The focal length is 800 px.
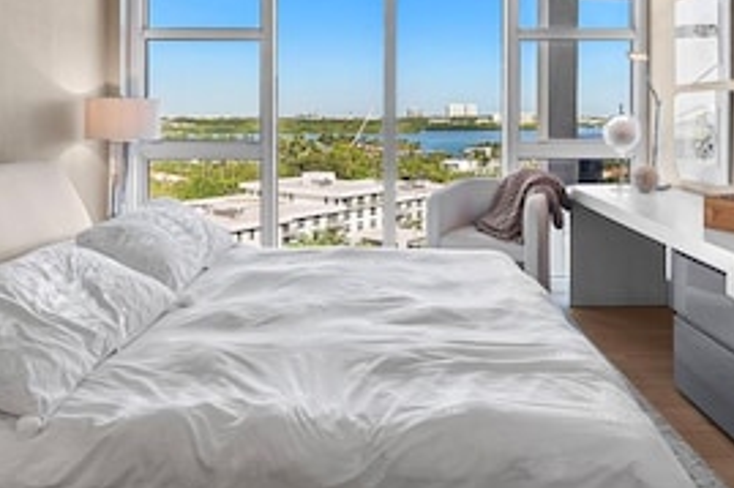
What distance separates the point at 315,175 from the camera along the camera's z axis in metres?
5.43

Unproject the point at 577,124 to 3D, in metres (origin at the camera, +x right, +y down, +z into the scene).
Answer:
(1.42, -0.82, 5.30)

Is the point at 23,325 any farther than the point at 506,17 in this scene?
No

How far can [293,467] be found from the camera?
1.67 m

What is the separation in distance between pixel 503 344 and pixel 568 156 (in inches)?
132

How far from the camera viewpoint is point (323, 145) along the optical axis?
537 centimetres

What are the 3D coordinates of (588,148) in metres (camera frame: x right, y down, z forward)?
(1.48, -0.65, 5.27)

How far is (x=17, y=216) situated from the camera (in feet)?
10.6

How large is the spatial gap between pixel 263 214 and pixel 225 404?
3.62 meters

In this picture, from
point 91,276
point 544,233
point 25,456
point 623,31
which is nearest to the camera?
point 25,456

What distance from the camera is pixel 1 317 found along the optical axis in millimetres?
1875

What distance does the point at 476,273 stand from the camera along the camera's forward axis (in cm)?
302

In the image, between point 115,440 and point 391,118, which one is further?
point 391,118

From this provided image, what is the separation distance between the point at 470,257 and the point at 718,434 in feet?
3.61

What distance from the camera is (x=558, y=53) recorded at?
5.24 m

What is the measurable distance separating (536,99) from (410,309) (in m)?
3.18

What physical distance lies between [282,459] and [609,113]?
4.20 metres

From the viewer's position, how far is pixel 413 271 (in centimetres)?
306

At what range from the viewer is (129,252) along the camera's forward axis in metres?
2.80

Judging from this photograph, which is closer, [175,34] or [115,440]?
[115,440]

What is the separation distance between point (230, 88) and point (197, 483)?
3.93 meters

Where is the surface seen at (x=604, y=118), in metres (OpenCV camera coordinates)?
(1.60, -0.85, 5.26)

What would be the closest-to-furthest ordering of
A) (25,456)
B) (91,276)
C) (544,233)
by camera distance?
(25,456), (91,276), (544,233)
